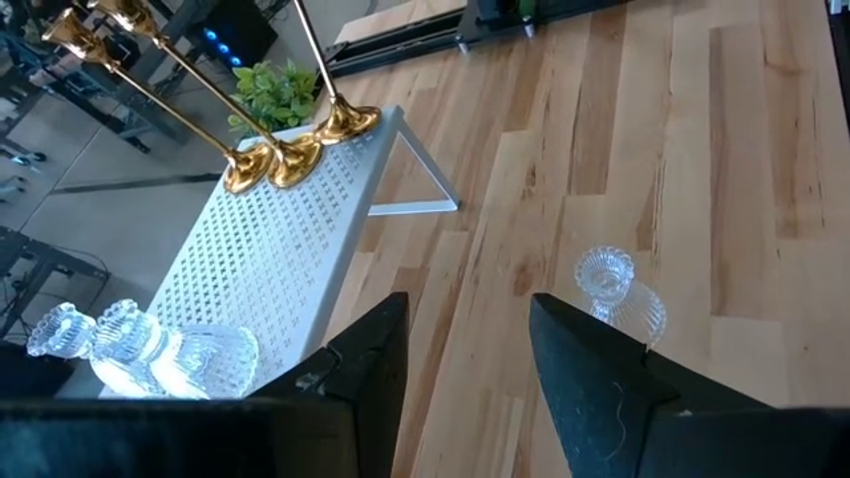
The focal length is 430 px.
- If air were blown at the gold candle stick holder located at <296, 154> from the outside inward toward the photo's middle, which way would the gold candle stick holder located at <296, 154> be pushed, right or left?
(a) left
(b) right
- b
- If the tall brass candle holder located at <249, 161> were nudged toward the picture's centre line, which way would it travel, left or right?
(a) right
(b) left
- a
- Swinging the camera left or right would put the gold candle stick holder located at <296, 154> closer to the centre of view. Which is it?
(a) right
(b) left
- b
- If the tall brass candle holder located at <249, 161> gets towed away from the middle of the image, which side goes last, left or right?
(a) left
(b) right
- b
